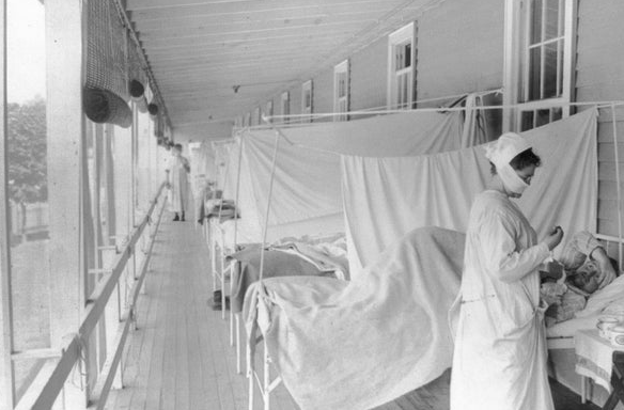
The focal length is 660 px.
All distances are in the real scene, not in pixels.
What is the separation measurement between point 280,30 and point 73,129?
459cm

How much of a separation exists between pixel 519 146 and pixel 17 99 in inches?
81.4

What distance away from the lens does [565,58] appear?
4448 millimetres

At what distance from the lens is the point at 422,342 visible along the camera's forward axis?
3.63 m

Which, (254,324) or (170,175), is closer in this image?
(254,324)

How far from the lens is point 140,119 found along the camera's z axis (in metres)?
12.4

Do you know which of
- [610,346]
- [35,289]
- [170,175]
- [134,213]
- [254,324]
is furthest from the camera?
[170,175]

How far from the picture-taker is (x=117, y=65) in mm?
3921

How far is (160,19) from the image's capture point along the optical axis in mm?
5948

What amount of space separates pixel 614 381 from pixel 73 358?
261cm

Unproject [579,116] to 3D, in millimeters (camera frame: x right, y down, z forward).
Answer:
(1648, -543, 4057)

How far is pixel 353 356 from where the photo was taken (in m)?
3.52

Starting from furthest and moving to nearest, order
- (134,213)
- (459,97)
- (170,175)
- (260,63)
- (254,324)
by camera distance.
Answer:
(170,175) > (260,63) > (134,213) > (459,97) > (254,324)

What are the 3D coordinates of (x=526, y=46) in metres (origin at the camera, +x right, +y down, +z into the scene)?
(1.65, -1.22, 5.09)

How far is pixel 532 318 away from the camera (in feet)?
9.67

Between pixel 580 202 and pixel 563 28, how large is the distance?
129 cm

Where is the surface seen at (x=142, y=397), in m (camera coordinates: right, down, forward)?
(-1.16, 1.32, 4.56)

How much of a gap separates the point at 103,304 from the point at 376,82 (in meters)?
5.52

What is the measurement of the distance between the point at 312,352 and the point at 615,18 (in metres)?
2.67

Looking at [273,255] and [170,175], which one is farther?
[170,175]

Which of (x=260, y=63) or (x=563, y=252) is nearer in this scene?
(x=563, y=252)

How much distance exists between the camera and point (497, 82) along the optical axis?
5.39 m

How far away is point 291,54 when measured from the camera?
923cm
